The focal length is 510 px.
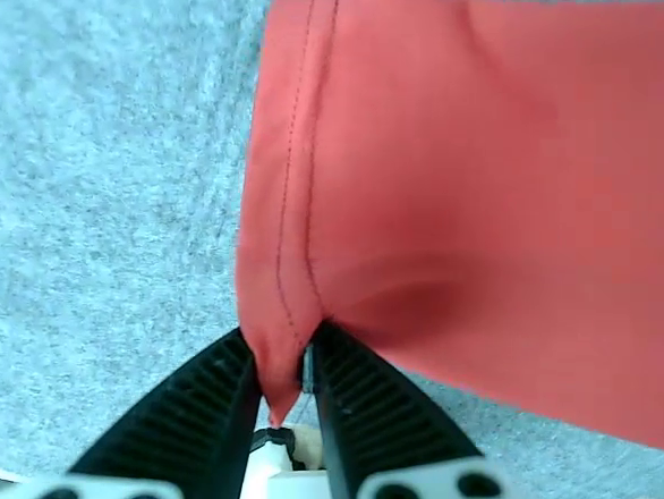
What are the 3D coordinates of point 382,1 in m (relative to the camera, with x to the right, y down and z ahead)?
(0.015, -0.072, 0.151)

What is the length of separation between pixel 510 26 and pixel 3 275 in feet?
0.679

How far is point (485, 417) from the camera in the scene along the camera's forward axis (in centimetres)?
26.3

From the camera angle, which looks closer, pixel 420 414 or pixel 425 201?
pixel 420 414

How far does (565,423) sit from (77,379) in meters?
0.239

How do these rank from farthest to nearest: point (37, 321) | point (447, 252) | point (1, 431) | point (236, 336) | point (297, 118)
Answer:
point (1, 431), point (37, 321), point (447, 252), point (297, 118), point (236, 336)

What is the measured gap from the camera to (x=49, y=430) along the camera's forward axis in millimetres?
256

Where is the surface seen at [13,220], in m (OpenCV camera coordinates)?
(-0.121, -0.011, 0.192)

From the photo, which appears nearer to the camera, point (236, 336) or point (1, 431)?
point (236, 336)

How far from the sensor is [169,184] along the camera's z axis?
18.7 cm

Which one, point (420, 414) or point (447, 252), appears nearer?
point (420, 414)

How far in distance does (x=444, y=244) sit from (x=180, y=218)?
3.88 inches

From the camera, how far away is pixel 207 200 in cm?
19.1

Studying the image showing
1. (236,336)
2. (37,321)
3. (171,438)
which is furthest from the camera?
(37,321)

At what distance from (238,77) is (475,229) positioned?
0.314 feet

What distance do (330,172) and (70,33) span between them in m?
0.092

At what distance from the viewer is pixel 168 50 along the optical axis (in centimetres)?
16.2

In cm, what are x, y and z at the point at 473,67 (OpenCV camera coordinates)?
(4.3, -5.5, 15.8)

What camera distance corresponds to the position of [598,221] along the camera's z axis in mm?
182

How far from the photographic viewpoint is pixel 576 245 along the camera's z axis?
0.186 metres

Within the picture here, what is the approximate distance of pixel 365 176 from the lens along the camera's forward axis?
6.66 inches

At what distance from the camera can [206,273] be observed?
0.686 ft

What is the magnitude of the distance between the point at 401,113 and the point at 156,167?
8.8 cm
